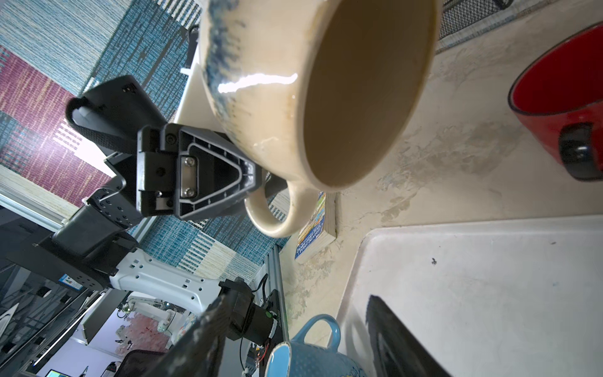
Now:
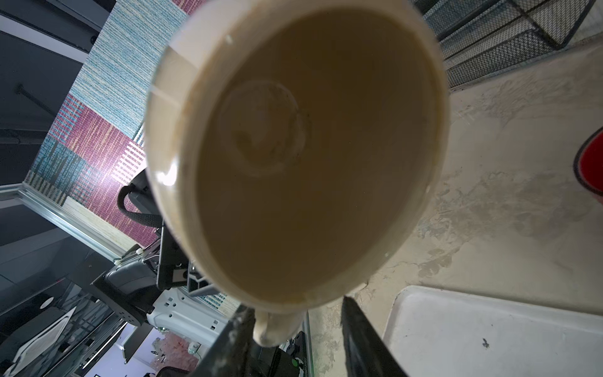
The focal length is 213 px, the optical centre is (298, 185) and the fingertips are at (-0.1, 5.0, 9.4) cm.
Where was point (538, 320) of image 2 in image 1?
[474, 234]
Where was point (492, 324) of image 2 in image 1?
[439, 245]
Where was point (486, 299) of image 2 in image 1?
[436, 226]
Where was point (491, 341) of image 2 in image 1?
[438, 258]
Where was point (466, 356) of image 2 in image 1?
[418, 274]
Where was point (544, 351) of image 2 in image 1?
[477, 257]
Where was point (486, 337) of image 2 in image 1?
[435, 257]
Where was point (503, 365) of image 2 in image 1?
[446, 273]
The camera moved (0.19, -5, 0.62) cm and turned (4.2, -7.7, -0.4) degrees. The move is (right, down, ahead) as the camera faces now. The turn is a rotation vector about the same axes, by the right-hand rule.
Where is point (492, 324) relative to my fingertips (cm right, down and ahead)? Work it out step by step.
Same point in image 1: (439, 245)
Lens distortion: small, but non-square pixels can throw off triangulation
Depth by eye ≈ 23.1 cm
Right of the camera ≈ 21.2 cm
Down from the camera ≈ 14.2 cm
From the fingertips = (right, down, depth) - fingertips = (21.2, 14.2, 23.1) - (-0.1, 5.0, 9.4) = (21.3, 9.2, 13.7) cm
Is that point where the fingertips would close? no
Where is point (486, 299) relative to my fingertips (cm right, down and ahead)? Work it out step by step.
Same point in image 1: (436, 226)
Lens distortion: small, but non-square pixels can throw off triangulation
Depth by eye ≈ 24.1 cm
Right of the camera ≈ 21.5 cm
Down from the camera ≈ 12.1 cm
From the fingertips = (right, down, depth) - fingertips = (21.5, 12.1, 24.1) - (-0.1, 5.0, 9.4) = (21.6, 7.1, 14.7) cm
Is that point where the fingertips would close? no
